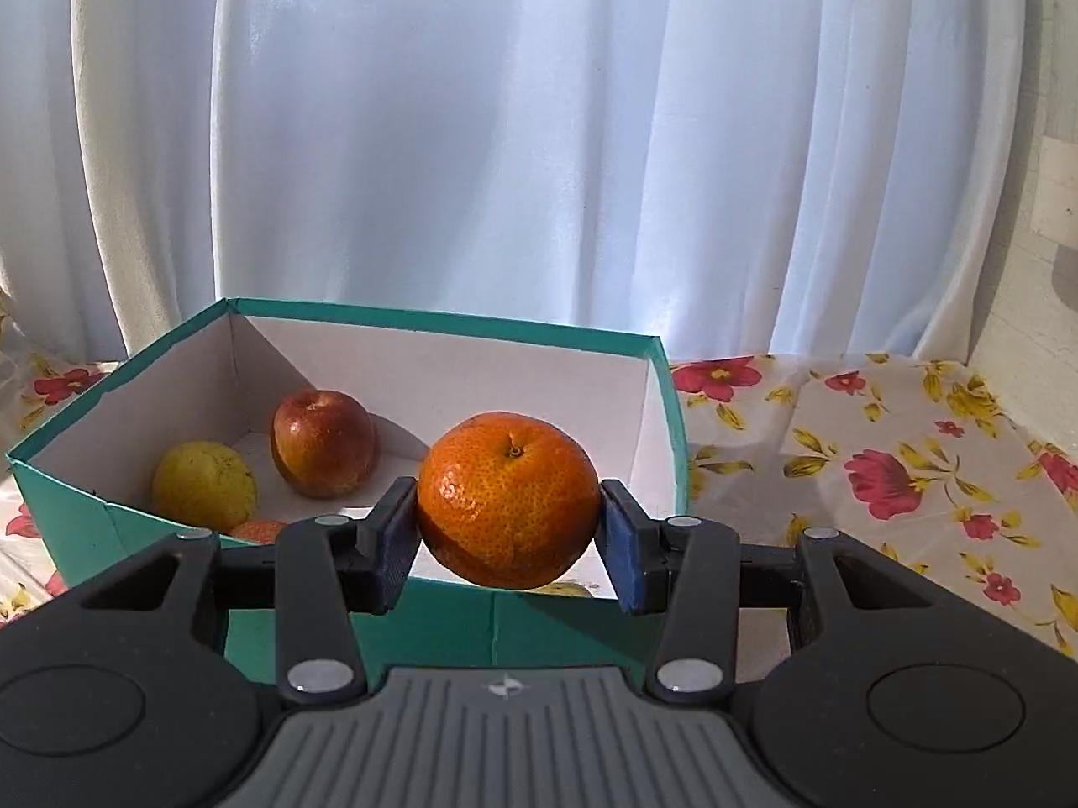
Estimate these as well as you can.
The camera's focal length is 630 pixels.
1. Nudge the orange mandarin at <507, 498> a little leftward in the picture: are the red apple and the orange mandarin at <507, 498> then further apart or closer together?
closer together
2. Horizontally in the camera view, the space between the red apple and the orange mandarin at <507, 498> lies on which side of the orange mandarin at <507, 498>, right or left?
left
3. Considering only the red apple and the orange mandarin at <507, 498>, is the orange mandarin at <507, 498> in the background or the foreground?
the foreground
